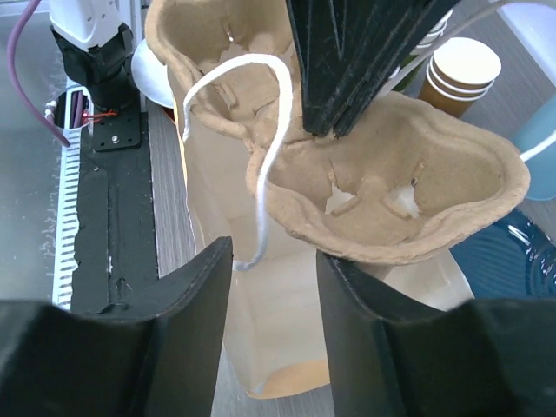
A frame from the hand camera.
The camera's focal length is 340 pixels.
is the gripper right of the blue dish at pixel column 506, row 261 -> no
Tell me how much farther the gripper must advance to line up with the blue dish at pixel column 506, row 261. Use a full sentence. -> For the fingertips to be even with the blue dish at pixel column 506, row 261, the arm must advance 0.145 m.
